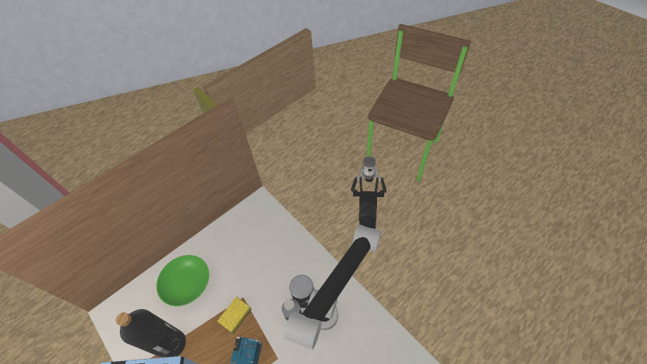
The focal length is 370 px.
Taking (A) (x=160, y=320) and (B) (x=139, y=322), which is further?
(A) (x=160, y=320)

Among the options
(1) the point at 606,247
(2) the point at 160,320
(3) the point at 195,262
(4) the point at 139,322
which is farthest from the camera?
(1) the point at 606,247

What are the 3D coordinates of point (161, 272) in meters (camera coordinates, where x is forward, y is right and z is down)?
(1.248, -0.552, 0.309)

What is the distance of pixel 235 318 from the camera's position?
1153 mm

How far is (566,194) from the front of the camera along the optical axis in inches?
95.44

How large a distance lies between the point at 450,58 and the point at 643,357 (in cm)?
186.4

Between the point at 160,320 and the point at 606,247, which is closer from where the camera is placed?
the point at 160,320

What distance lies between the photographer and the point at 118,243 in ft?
3.809

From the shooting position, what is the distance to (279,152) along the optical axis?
8.998 feet

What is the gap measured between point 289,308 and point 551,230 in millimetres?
1949

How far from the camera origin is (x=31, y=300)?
219.2cm

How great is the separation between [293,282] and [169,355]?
1.382 ft

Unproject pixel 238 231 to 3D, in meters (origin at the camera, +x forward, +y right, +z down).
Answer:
(1.359, -0.315, 0.183)

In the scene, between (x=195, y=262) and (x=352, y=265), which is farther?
(x=195, y=262)

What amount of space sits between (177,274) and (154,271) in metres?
0.088

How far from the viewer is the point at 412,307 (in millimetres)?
2063

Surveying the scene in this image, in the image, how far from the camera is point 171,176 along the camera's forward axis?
1144 mm

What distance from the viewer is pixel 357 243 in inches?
40.80

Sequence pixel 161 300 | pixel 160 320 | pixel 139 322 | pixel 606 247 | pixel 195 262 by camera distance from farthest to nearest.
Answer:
pixel 606 247, pixel 195 262, pixel 161 300, pixel 160 320, pixel 139 322

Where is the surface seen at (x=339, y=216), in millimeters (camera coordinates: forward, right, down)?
(2413, 107, 226)

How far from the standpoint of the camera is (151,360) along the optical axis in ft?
2.824

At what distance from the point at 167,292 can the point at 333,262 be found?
56.5cm

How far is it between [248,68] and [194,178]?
1483 millimetres
